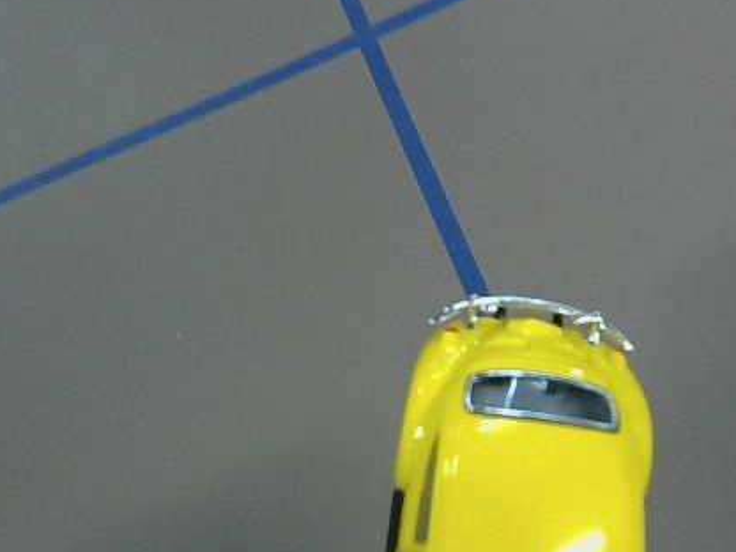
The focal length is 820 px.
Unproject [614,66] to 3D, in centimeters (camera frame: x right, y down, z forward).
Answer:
(11.7, -10.0, 38.0)

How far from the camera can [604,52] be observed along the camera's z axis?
0.385 m

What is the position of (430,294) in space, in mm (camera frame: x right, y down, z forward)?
(28, 8, 359)

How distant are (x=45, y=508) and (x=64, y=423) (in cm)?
3.8

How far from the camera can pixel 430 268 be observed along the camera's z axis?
36.2 centimetres

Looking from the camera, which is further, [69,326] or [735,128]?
[69,326]

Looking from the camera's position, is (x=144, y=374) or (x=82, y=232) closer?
(x=144, y=374)

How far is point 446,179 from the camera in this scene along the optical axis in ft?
1.266

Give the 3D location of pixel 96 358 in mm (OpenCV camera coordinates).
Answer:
(-131, 40, 404)

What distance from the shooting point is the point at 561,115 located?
38.0 cm

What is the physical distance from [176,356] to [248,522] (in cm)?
8.7

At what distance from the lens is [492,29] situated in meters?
0.413

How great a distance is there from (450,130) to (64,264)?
0.209m

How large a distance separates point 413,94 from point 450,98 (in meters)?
0.019

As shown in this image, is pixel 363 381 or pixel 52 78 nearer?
pixel 363 381

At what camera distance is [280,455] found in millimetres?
360

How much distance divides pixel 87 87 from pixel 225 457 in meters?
0.226

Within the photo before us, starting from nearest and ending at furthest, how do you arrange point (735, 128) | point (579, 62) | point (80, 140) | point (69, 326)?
point (735, 128) → point (579, 62) → point (69, 326) → point (80, 140)

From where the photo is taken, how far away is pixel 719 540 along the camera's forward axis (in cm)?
29.6

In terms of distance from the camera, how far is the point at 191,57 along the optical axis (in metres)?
0.448

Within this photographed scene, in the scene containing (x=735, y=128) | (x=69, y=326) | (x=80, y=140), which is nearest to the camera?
(x=735, y=128)

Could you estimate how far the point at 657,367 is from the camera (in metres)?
0.324

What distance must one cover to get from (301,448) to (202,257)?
111 millimetres
